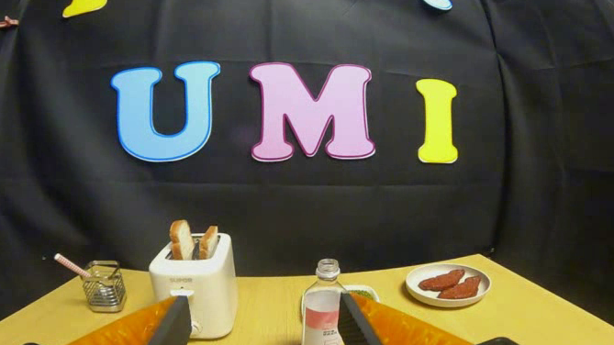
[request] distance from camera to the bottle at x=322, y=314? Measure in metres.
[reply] It's roughly 0.330 metres from the lens.
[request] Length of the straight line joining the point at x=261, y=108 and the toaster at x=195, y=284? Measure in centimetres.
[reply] Somewhere around 53.4 centimetres.
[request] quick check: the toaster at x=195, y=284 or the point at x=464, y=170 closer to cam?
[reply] The toaster at x=195, y=284 is nearer.
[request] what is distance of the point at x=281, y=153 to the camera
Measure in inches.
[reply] Approximately 30.3 inches.
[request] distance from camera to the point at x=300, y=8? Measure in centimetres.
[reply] Around 77.9 centimetres.
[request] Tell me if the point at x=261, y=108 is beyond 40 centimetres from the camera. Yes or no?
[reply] Yes
